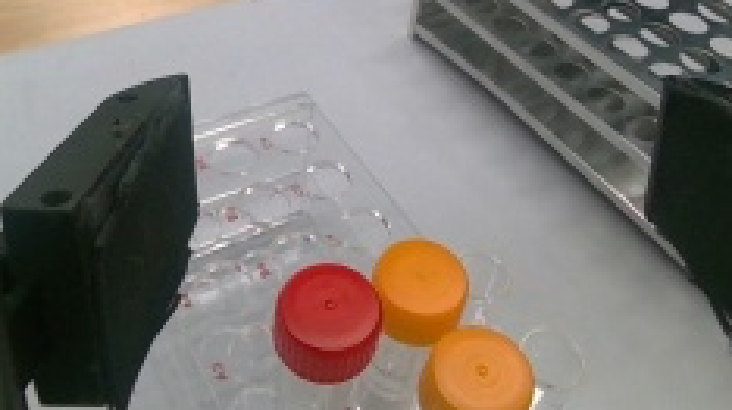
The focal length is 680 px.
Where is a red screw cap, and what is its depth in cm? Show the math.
Location: (326, 305)
Opposite edges: (326, 264), (326, 383)
Apparent size = 383 − 264 = 119 px
True size ≈ 2.2 cm
Depth = focal length × true size ÷ apparent size = 680 × 2.2 ÷ 119 = 12.6 cm
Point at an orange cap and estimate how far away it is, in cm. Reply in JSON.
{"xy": [477, 386], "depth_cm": 12.6}
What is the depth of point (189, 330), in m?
0.187
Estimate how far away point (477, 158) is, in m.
0.350
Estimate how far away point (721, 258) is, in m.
0.087
